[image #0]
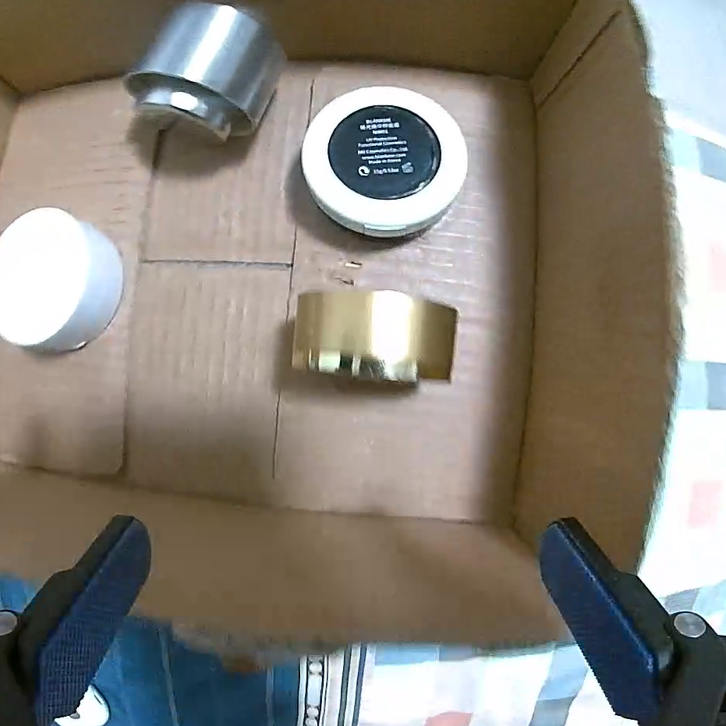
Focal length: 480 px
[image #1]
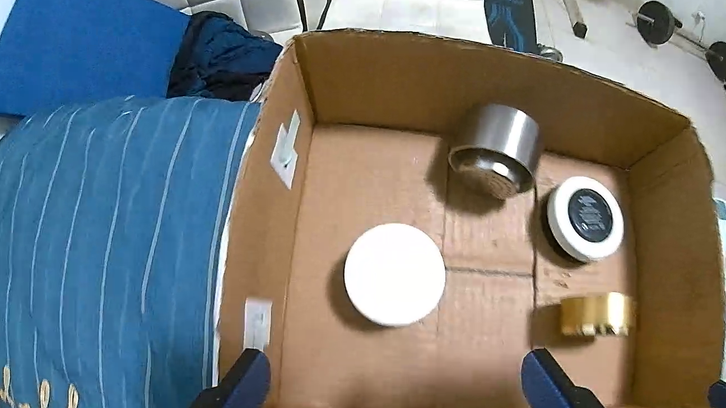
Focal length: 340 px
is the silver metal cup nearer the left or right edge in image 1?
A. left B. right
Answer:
B
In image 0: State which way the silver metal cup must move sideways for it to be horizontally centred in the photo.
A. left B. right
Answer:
B
